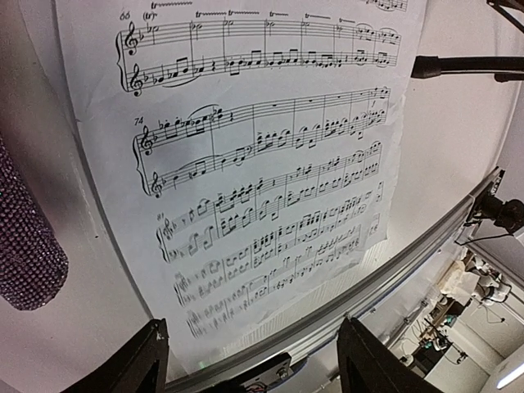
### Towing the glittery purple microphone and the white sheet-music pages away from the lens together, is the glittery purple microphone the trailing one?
yes

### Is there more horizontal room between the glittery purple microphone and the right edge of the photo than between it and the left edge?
yes

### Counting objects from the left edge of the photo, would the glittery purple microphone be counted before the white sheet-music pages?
yes

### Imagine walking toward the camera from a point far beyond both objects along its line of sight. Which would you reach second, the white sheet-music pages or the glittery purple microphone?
the glittery purple microphone

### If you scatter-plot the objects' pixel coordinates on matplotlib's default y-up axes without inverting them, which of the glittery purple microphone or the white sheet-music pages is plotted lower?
the white sheet-music pages

